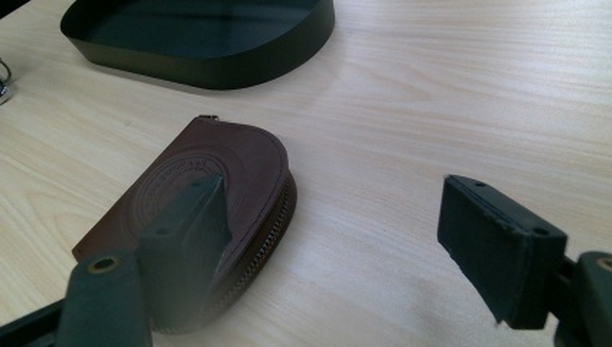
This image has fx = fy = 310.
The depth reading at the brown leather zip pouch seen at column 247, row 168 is 15.9 centimetres.
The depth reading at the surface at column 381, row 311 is 13.5 centimetres.
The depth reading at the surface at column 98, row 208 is 20.0 centimetres.
